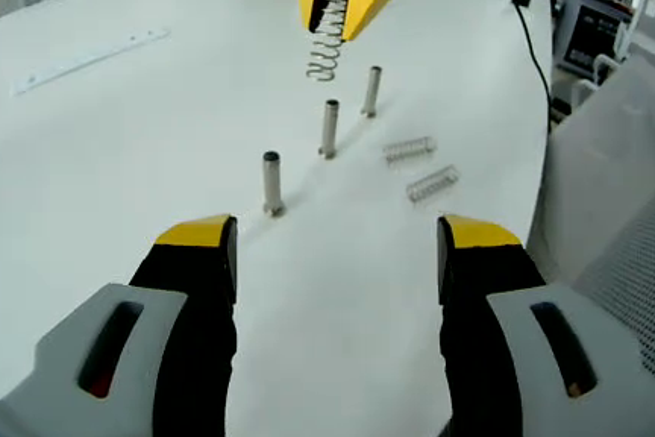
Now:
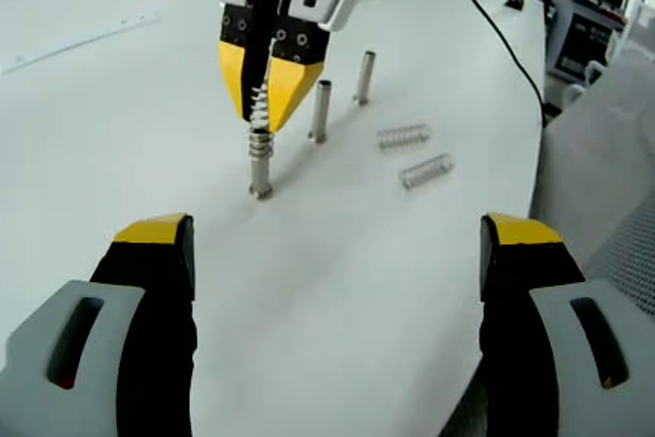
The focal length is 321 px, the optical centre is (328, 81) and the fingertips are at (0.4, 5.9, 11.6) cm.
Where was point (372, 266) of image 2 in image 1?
[379, 279]
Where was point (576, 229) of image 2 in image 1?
[575, 241]
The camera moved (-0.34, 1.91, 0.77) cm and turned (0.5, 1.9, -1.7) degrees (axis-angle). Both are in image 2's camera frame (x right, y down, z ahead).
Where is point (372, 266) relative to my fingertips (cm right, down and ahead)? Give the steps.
Same point in image 1: (379, 279)
Lens distortion: too large to triangulate
Estimated depth ≈ 18.1 cm
Right of the camera ≈ 2.8 cm
Down from the camera ≈ 11.9 cm
From the fingertips = (right, down, depth) - fingertips = (2.8, 11.9, 18.1) - (0.4, 5.9, 11.6) = (2.4, 6.0, 6.5) cm
Between the fingers? no
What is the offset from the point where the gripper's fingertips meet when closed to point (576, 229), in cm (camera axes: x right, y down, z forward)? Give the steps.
Same point in image 1: (575, 241)
Lens distortion: too large to triangulate
Estimated depth ≈ 18.8 cm
Right of the camera ≈ 21.0 cm
Down from the camera ≈ 12.5 cm
From the fingertips = (right, down, depth) - fingertips = (21.0, 12.5, 18.8) - (0.4, 5.9, 11.6) = (20.6, 6.6, 7.2) cm
Between the fingers? no
